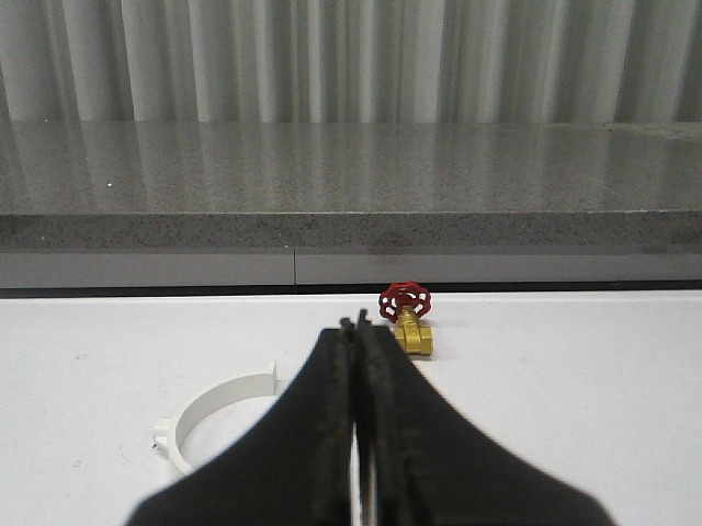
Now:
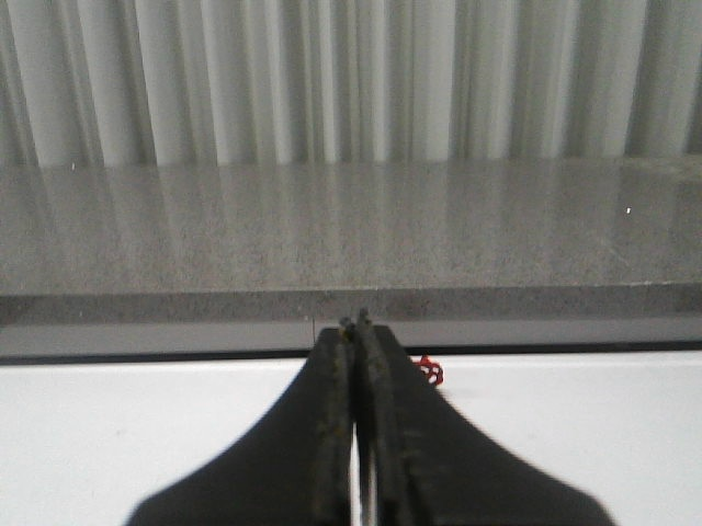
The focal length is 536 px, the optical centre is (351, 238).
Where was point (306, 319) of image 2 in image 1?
[286, 248]
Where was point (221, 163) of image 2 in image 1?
[201, 121]
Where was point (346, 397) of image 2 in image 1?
on the gripper
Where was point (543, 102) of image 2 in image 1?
[533, 62]
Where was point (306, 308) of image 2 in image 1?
[287, 235]
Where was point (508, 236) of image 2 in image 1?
[498, 176]
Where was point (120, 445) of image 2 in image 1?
[80, 365]
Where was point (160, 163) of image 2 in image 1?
[138, 120]
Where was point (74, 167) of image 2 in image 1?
[47, 121]
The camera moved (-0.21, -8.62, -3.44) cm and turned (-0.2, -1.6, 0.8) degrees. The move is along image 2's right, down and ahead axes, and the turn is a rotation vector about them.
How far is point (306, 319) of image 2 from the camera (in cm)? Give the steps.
Same point in image 1: (286, 248)
Lens distortion: small
Corrected for the turn = (286, 248) rotated by (0.2, 1.6, -0.8) degrees = (301, 247)
Disparity in y = 247 - 319 = -72 px
Pixels from centre = 247 - 238 = 9 px
Depth = (focal length * move down - pixels from centre * move ahead) / disparity = (536 * (-8.62) - 9 * (-3.44)) / (-72) = (-4620.32 - (-30.96)) / (-72) = -4589.36 / (-72) = 63.7 cm
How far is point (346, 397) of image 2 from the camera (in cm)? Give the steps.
Same point in image 1: it moves with the camera, so can't triangulate
Estimated depth: about 9.1 cm
